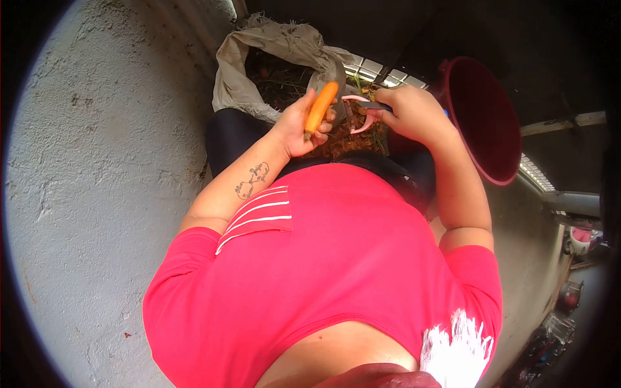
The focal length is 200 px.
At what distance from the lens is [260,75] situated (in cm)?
67.1

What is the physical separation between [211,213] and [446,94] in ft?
2.036

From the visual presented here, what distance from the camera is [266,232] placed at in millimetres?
215

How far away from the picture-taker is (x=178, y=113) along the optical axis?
564 millimetres

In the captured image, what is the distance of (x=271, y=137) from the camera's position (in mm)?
319

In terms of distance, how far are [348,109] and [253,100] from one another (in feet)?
1.134

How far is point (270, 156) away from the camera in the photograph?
1.076 ft

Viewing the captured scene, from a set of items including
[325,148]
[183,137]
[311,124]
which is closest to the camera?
[311,124]

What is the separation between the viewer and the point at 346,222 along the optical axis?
22.9 cm

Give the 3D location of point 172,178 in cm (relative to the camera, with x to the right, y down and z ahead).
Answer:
(-53.1, -6.1, 62.2)

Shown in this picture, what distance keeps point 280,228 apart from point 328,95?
10.00 inches

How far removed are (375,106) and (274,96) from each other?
528mm

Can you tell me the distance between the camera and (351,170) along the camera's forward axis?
1.158 ft

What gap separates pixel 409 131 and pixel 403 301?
0.224 meters

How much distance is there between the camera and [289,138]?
32.1cm

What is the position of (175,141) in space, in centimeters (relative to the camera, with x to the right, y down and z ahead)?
(-50.7, -19.9, 59.6)

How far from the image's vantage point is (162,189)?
1.869 ft

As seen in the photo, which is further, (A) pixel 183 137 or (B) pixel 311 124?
(A) pixel 183 137

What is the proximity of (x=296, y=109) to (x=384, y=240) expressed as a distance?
238mm

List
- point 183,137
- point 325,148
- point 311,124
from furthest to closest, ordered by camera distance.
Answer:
point 325,148
point 183,137
point 311,124

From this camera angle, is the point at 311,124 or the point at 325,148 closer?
the point at 311,124

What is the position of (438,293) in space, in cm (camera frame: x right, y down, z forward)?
(13.8, 10.7, 16.5)
